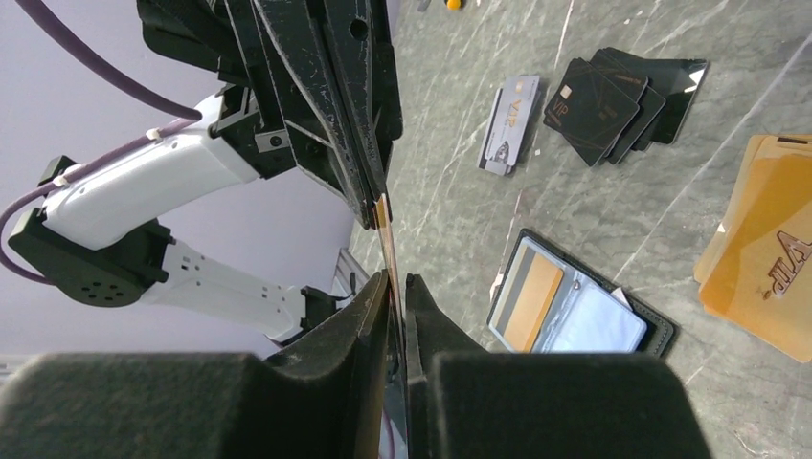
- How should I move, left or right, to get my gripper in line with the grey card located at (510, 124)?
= right
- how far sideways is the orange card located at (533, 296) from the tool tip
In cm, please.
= right: 10.6
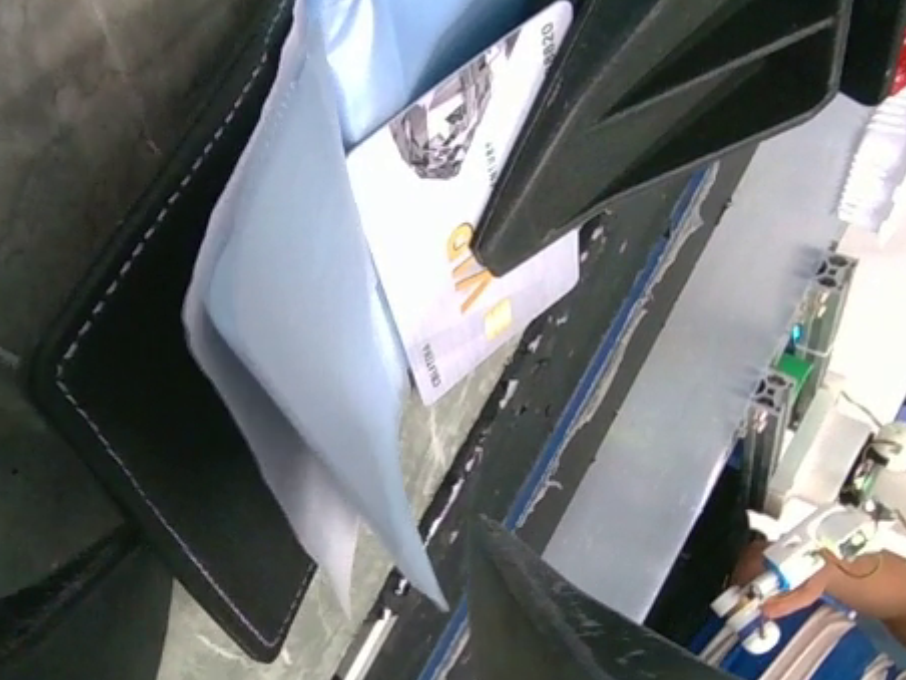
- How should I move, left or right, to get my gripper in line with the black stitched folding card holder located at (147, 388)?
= left
